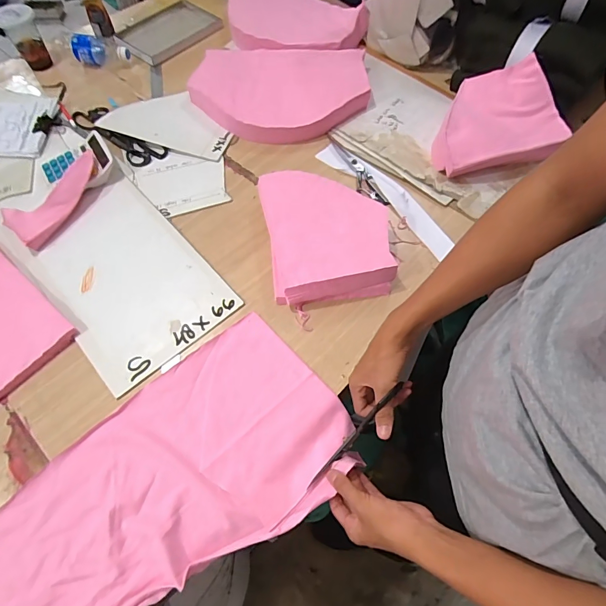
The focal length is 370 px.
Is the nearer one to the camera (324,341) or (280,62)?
(324,341)

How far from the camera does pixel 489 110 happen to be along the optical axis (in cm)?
77.4

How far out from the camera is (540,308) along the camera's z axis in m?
0.323

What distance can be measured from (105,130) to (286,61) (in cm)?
46.1

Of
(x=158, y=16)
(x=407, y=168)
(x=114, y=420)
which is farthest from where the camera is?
(x=158, y=16)

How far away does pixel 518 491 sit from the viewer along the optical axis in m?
0.326

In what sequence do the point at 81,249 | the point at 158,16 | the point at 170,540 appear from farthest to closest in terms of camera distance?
1. the point at 158,16
2. the point at 81,249
3. the point at 170,540

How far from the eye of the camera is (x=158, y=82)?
3.150 feet

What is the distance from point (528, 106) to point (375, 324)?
0.559 meters

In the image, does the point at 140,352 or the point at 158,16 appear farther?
the point at 158,16

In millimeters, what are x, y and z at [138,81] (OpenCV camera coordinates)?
(-416, -562, 945)

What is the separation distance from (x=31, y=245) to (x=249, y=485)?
0.567 meters

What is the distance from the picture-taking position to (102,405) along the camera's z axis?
0.560m

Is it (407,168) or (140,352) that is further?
(407,168)

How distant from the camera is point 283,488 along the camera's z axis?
1.702 ft

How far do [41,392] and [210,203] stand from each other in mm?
445

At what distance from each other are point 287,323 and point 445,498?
0.342 meters

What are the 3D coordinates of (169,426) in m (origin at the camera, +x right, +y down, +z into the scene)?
(-0.197, 0.182, 0.550)

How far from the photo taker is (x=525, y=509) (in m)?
0.327

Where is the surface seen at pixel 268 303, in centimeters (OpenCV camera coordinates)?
(-6.1, 0.0, 66.2)

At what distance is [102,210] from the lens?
737mm

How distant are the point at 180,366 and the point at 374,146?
2.050 feet

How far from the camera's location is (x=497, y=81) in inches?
30.37
